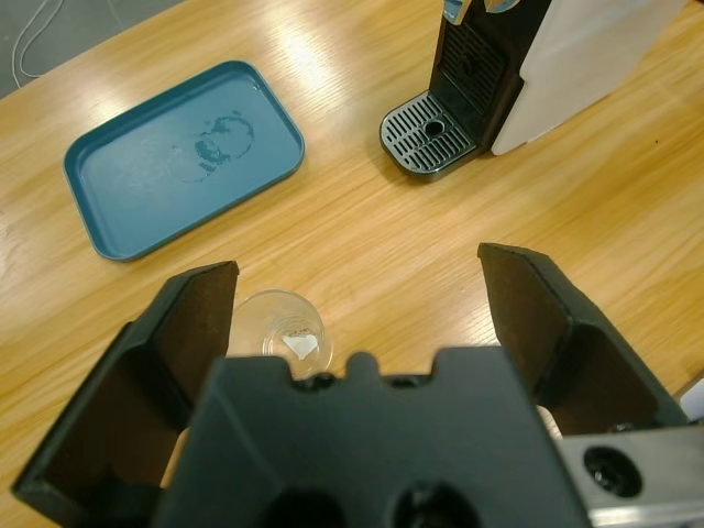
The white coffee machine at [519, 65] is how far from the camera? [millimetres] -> ~232 mm.
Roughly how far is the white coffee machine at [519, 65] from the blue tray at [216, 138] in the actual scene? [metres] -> ~0.303 m.
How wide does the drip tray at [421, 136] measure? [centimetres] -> ~7.6 cm.
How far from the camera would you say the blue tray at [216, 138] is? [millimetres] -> ~361 mm.
